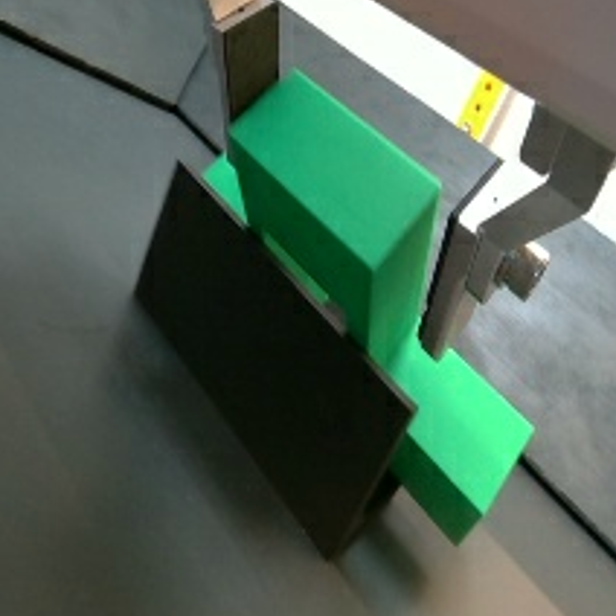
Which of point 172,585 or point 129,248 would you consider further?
point 129,248

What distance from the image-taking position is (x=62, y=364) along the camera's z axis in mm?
144

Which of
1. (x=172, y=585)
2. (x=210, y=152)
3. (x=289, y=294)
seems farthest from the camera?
(x=210, y=152)

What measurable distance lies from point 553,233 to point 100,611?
43.4cm

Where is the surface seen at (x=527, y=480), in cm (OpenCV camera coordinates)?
(15.5, 9.2, 31.8)

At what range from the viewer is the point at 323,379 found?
0.15m

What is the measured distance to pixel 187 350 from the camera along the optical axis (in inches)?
7.16

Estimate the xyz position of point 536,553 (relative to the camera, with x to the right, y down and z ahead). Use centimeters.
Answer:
(12.3, 10.0, 24.3)

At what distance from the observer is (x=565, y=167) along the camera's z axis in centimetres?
11.5

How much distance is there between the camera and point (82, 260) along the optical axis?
0.19m

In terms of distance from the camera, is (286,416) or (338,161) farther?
(286,416)

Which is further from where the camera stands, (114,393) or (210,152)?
(210,152)

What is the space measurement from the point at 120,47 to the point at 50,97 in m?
0.15

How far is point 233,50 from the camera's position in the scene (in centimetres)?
18.6

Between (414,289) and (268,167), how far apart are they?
0.186 feet

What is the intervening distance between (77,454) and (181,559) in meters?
0.04

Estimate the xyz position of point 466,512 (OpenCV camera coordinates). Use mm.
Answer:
(54, 53, 154)

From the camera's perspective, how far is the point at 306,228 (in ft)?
0.45

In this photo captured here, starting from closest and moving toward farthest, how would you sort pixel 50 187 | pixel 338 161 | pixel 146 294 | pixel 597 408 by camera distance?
pixel 338 161
pixel 146 294
pixel 50 187
pixel 597 408

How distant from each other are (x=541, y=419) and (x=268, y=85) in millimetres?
275

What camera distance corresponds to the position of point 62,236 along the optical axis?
0.20 metres

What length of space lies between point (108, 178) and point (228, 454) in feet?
0.58

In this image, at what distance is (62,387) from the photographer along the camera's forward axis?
0.14 meters
